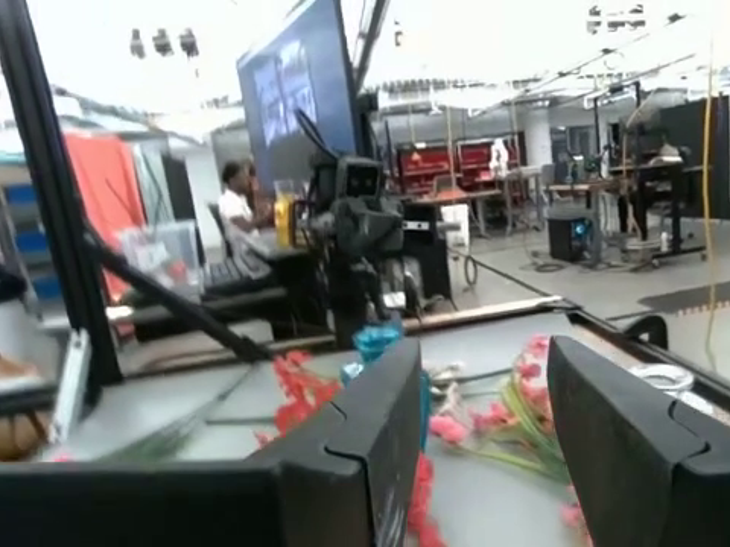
Q1. how far ahead along the gripper direction is the pink flower at (447, 427)
(in cm)
A1. 30.1 cm.

Q2. The pink flower at (447, 427): does the gripper go up or down in its camera picture to point straight at it?
A2. Down.

